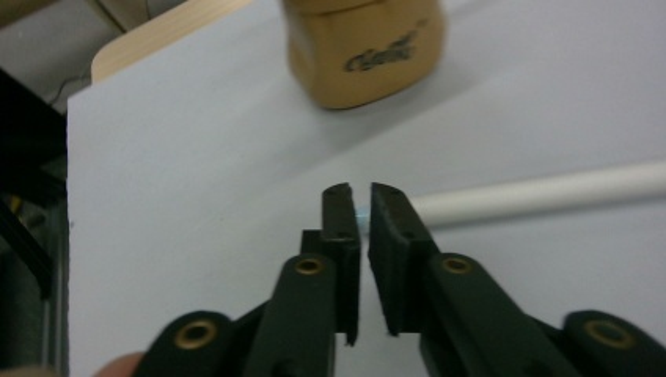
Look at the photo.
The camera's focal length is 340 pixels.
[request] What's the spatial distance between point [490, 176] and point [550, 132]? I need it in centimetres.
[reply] 3.5
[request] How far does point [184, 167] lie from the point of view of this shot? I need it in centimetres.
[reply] 19.4
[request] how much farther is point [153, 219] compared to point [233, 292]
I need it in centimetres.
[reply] 3.1
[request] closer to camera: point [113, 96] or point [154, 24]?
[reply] point [113, 96]
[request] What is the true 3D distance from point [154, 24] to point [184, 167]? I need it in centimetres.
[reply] 21.5
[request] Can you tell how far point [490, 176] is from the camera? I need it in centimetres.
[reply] 14.8
